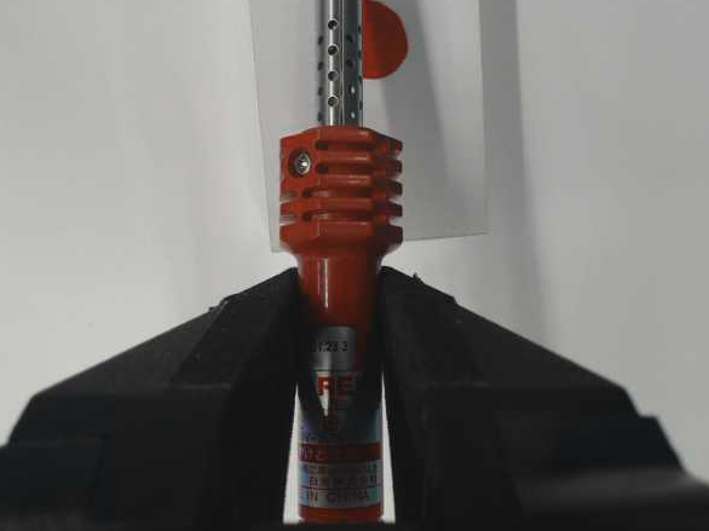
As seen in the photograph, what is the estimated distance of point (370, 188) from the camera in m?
0.15

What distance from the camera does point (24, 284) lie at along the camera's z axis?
0.21m

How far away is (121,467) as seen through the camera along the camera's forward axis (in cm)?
7.0

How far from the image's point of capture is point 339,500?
142 mm

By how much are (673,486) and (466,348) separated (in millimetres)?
34

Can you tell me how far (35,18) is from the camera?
197mm

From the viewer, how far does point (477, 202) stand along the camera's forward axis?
19.7 cm

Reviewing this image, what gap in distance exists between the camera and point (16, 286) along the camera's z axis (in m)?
0.21

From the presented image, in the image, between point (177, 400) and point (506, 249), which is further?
point (506, 249)

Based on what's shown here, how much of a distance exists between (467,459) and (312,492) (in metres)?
0.08

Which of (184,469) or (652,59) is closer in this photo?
(184,469)

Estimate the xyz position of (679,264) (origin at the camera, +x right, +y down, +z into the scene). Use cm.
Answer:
(8.9, 0.0, 21.8)

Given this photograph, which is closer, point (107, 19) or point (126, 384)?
point (126, 384)

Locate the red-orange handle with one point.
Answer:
(338,196)

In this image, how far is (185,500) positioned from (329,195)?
8.8 centimetres

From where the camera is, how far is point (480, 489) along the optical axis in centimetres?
7.0

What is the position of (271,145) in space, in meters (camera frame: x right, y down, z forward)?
(-0.021, -0.030, 0.196)

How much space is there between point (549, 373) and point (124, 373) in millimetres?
48
